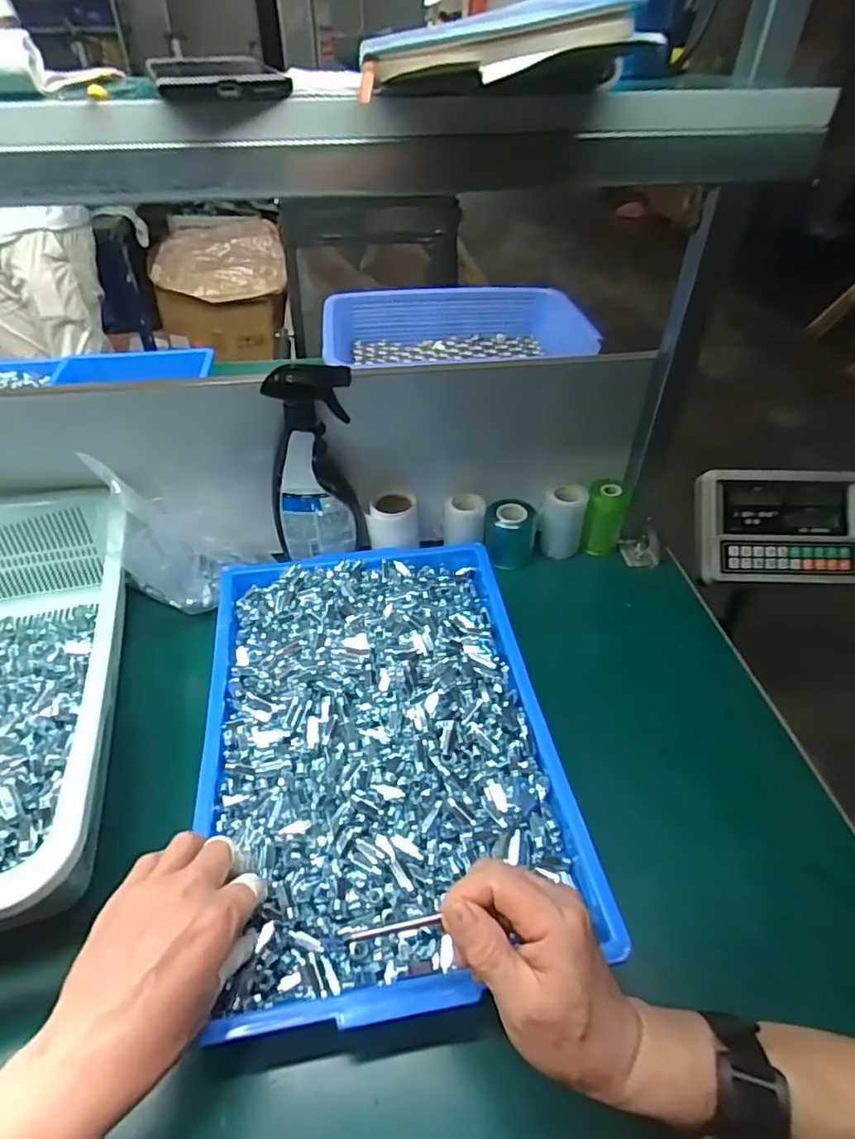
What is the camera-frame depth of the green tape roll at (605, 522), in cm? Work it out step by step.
Edge pixels: (611, 480), (599, 556)
Real size across the line of sight ~ 9.3 cm
Size in pixels = sqrt((611 - 599)**2 + (556 - 480)**2) = 77 px
Focal length ~ 600 px
Distance from the camera = focal length * real size / size in pixels = 600 * 9.3 / 77 = 72.5 cm
